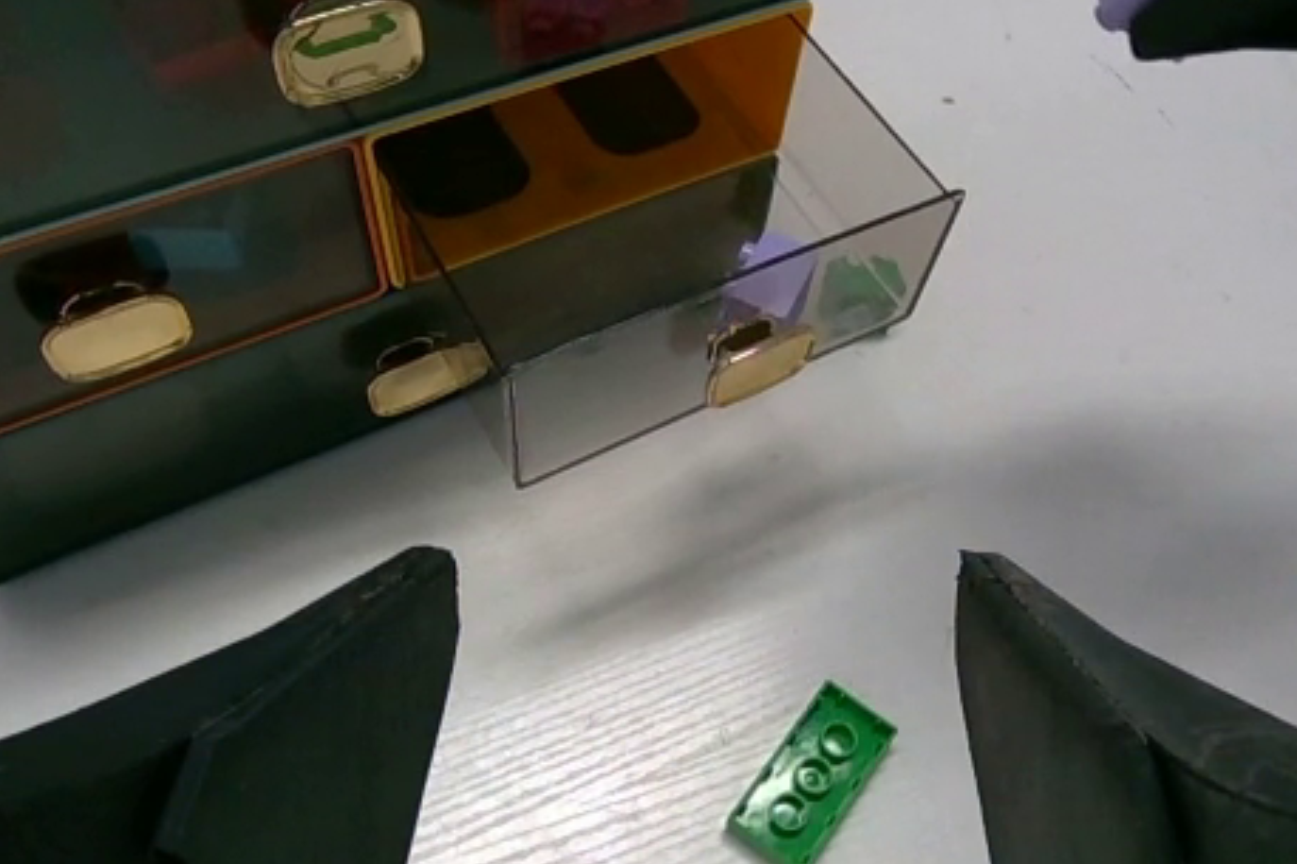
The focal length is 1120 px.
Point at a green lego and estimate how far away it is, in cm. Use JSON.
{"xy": [791, 814], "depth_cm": 38.7}
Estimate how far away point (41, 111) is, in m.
0.27
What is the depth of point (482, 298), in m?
0.42
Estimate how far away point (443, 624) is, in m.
0.15
